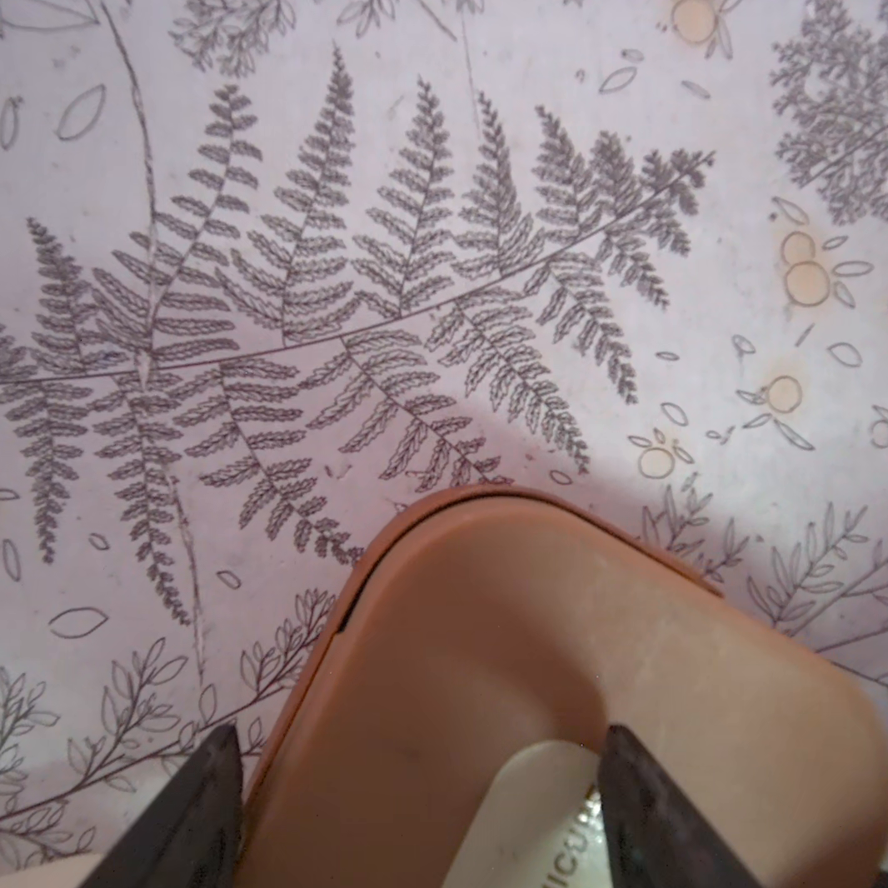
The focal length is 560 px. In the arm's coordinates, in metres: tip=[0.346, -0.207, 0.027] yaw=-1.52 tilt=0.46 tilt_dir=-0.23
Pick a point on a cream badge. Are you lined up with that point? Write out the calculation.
Cream badge: at (540, 787)
Going straight down, the gripper lands at: (419, 695)
Offset right in the image ≈ 0.016 m
Offset up in the image ≈ -0.001 m
Image right, in the arm's axes = (cos(yaw), sin(yaw)) = (cos(-1.52), sin(-1.52)) = (0.051, -0.999)
Image up, in the arm's axes = (-sin(yaw), cos(yaw)) = (0.999, 0.051)
Move = offset right * image right + offset up * image up = 0.016 * (0.051, -0.999) + (-0.001) * (0.999, 0.051) = (0.000, -0.016) m
Goal = tip + move = (0.346, -0.207) + (0.000, -0.016) = (0.346, -0.223) m
Distance to move = sqrt(0.000^2 + (-0.016)^2) = 0.016 m
Lined up (within 0.02 m)? 0.016 < 0.02, so yes
